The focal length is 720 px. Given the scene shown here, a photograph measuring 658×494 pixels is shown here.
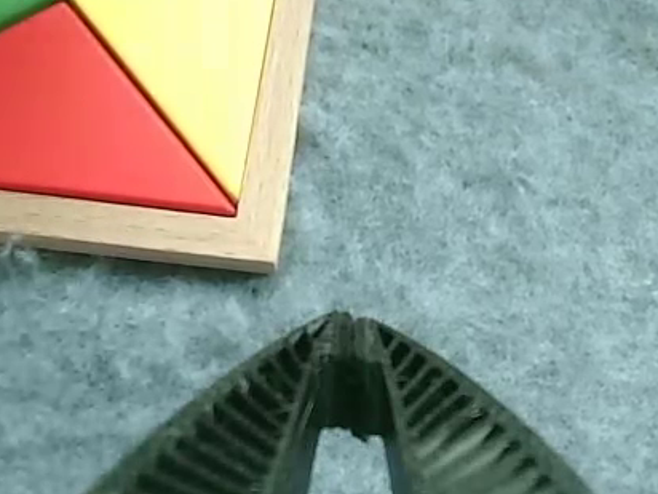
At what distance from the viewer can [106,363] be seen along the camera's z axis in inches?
6.27

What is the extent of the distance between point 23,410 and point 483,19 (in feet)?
0.486

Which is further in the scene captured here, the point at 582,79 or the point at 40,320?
the point at 582,79

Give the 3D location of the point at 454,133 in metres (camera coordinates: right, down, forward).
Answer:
(0.033, -0.030, 0.184)

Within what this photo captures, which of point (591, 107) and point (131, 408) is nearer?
point (131, 408)

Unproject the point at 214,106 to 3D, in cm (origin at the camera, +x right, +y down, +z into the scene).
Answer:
(-2.7, -3.3, 17.1)

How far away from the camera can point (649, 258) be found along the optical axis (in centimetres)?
17.7

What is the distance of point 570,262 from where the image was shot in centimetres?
17.5

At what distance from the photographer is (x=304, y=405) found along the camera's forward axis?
0.104 metres

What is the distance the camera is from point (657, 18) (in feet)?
0.662

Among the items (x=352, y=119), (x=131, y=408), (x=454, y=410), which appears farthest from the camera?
(x=352, y=119)

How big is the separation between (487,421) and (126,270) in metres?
0.096

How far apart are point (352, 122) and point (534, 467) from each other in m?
0.112

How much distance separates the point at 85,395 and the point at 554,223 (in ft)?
0.376

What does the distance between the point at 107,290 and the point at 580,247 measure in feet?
0.367

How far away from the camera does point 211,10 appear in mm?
179

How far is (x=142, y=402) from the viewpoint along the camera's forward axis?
15.7 cm

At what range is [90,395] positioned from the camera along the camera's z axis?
0.515 ft

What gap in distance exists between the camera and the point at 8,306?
0.531 feet

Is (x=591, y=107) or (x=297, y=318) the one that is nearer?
(x=297, y=318)

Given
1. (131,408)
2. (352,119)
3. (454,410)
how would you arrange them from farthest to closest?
(352,119) > (131,408) > (454,410)

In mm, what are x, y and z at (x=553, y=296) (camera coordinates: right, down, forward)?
(54, 12, 172)

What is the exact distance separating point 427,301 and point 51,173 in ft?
0.288
